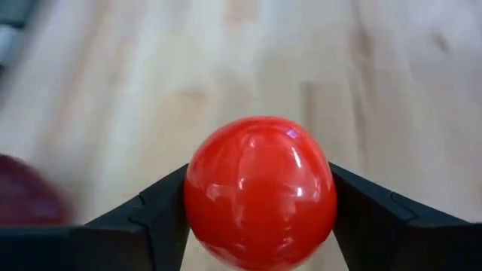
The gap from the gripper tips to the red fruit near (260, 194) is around 0.04 meters.
